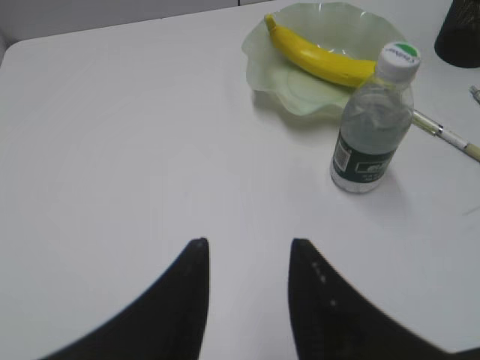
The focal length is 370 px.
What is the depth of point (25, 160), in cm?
47.3
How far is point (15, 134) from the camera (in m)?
0.499
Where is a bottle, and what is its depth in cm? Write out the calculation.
Pixel: (377, 114)
Endpoints: (348, 102), (405, 132)
Size in the image = sqrt((405 - 348)^2 + (132 - 102)^2) = 64 px
Real size: about 5.7 cm
Distance from the camera = focal length * real size / size in the image = 370 * 5.7 / 64 = 33.0 cm
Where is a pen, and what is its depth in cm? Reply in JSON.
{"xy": [421, 120], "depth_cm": 45.9}
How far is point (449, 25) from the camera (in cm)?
50.7
